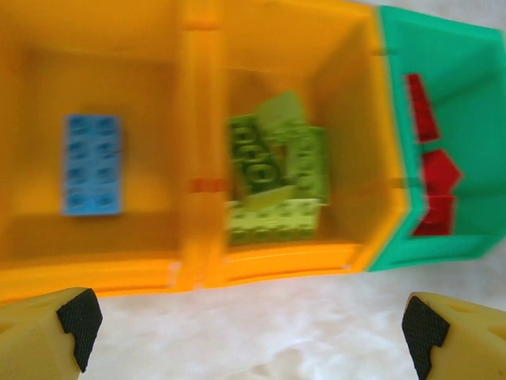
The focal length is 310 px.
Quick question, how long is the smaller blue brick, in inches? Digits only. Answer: 2.5
